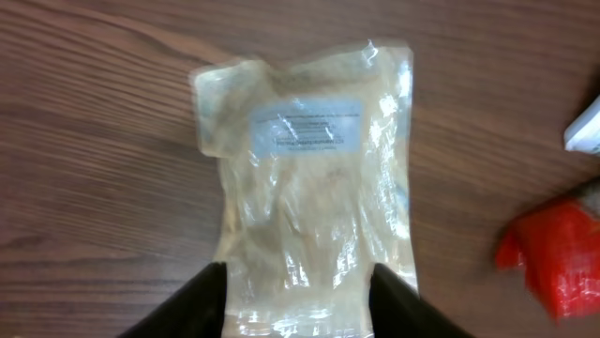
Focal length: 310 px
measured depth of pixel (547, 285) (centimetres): 22.2
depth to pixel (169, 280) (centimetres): 23.8
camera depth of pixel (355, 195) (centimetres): 22.2
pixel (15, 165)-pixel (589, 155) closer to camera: pixel (15, 165)
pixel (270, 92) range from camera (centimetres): 21.6
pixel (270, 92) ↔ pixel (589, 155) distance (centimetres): 26.6
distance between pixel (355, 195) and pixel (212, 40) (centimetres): 14.9
